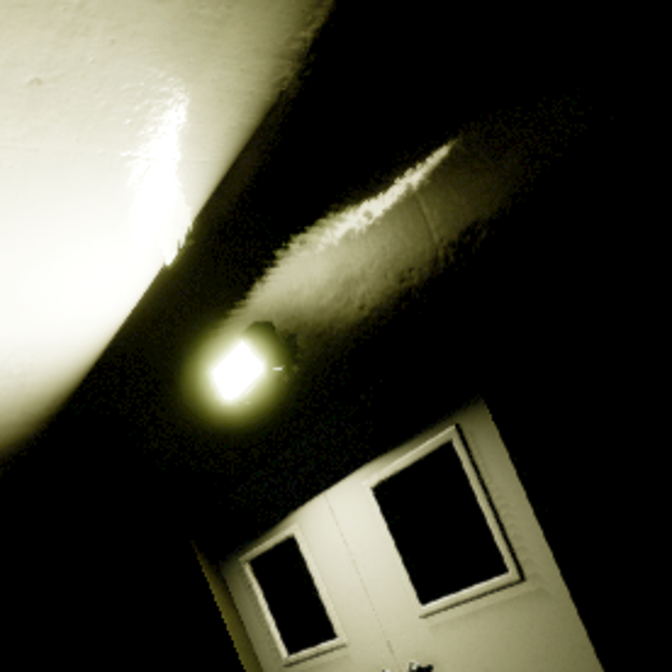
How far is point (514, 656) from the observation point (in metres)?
3.42

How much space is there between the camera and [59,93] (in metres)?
3.11

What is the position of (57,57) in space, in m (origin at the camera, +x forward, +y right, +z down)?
(2.96, -0.83, -0.83)

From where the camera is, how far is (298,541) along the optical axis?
15.4 feet

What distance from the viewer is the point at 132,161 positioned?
357cm

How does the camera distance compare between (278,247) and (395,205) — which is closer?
(395,205)

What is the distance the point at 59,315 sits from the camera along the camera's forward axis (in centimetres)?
455

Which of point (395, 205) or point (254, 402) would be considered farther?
point (254, 402)

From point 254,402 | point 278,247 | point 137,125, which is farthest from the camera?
point 254,402

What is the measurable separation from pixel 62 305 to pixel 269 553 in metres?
1.86

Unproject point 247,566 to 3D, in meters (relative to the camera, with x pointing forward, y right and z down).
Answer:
(5.23, -0.58, 1.55)

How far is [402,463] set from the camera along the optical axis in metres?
3.87

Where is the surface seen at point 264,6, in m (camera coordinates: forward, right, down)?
(3.03, -0.20, -1.07)

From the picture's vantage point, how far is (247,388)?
4.47 m

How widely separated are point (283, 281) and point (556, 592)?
212 centimetres

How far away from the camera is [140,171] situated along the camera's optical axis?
3647 millimetres

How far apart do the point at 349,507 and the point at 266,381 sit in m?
0.81

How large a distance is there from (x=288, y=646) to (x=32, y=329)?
239 cm

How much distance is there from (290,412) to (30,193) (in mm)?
1561

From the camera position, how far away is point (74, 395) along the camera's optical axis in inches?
222

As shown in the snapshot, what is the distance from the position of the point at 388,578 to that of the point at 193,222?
202cm

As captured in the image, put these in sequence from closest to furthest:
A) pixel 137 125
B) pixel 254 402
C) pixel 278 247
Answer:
pixel 137 125
pixel 278 247
pixel 254 402

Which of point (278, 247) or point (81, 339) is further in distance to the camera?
point (81, 339)
